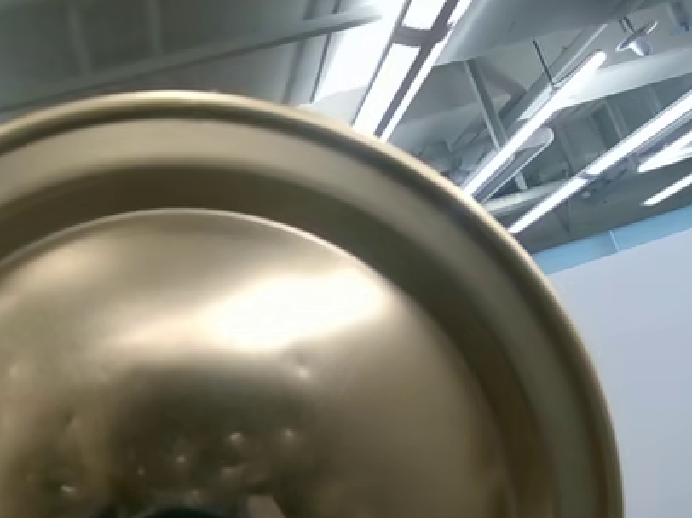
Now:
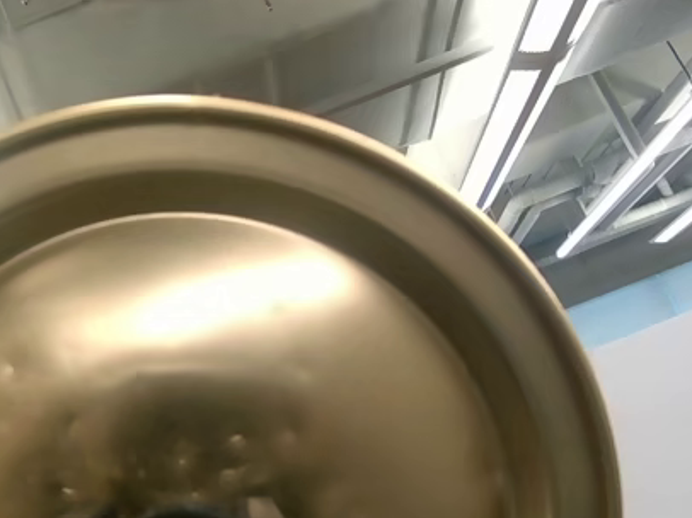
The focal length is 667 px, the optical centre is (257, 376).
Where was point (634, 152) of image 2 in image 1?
[498, 144]
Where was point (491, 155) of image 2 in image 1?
[368, 127]
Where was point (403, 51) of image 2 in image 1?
[291, 5]
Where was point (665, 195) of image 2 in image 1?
[520, 188]
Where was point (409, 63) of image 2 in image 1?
[296, 19]
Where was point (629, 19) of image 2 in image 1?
[504, 13]
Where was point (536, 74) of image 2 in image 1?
[415, 51]
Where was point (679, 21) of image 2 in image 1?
[547, 22]
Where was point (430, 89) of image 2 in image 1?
[315, 50]
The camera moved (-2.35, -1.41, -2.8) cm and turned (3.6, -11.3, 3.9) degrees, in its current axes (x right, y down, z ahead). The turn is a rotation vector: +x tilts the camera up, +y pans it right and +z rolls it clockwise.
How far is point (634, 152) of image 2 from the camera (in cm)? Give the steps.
Same point in image 1: (498, 144)
Lens distortion: small
With the camera's turn undone = (498, 144) rotated by (-3.6, 11.3, -3.9) degrees = (636, 149)
Parallax in y = 149 - 152 = -3 px, too small to triangulate
Depth by eye ≈ 422.2 cm
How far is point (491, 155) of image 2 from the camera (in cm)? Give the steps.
Same point in image 1: (368, 127)
Lens distortion: small
With the camera's turn undone = (368, 127) rotated by (-3.6, 11.3, -3.9) degrees = (489, 151)
Parallax in y = 151 - 155 = -4 px, too small to triangulate
Depth by eye ≈ 286.2 cm
